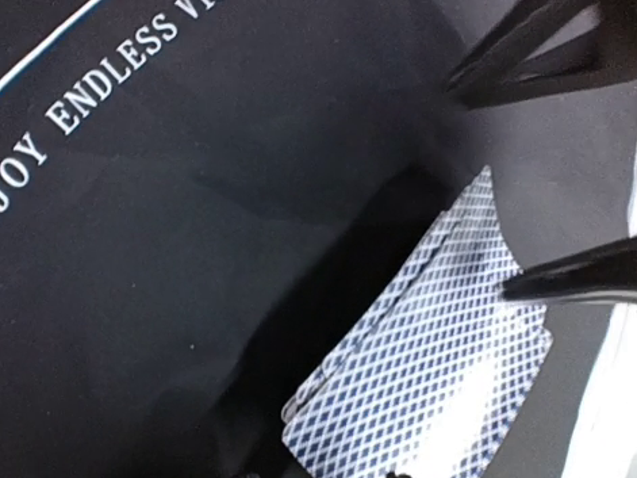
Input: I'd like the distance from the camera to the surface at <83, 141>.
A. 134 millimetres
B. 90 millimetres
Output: B. 90 millimetres
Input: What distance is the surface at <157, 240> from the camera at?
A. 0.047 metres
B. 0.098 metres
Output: B. 0.098 metres
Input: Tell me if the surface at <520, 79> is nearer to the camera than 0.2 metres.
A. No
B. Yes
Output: B. Yes
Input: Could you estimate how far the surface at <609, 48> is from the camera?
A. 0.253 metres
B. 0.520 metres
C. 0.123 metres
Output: C. 0.123 metres
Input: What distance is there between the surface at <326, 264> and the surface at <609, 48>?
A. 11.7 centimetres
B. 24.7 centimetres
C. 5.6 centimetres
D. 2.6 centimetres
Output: A. 11.7 centimetres
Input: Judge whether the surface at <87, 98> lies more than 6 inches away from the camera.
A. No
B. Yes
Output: A. No
